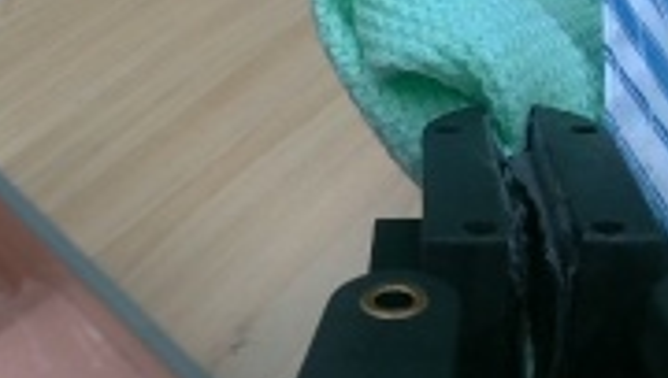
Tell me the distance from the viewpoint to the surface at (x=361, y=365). approx. 2.6 in
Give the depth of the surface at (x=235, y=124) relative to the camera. approx. 13.7 in
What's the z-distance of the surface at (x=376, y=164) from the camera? approx. 12.5 in
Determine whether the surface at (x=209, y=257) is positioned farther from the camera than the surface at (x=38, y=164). no
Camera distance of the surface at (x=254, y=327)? approx. 11.3 in
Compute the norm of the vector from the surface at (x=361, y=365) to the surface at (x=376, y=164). approx. 10.0 in
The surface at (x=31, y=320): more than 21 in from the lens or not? no
